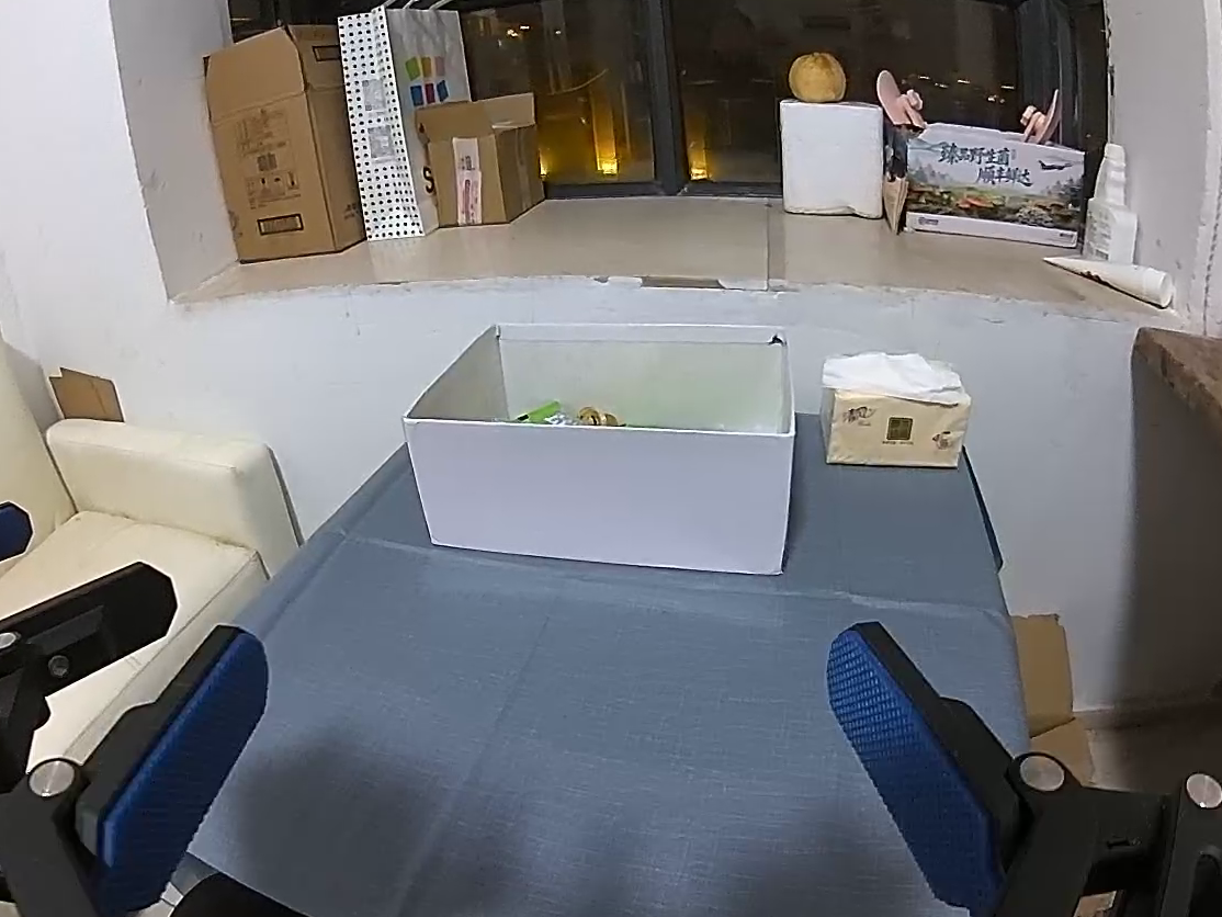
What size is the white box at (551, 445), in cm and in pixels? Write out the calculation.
True size ≈ 28.0 cm
Opposite edges: (406, 441), (792, 452)
Size in pixels = √((792 − 406)² + (452 − 441)²) = 386 px
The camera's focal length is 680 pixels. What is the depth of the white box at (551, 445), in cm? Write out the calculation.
Depth = focal length × true size / size in pixels = 680 × 28.0 / 386 = 49.3 cm
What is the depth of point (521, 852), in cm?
31.0
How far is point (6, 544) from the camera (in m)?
0.182
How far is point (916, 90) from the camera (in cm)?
95.4
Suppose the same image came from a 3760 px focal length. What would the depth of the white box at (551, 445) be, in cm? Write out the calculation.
Depth = focal length × true size / size in pixels = 3760 × 28.0 / 386 = 272.7 cm
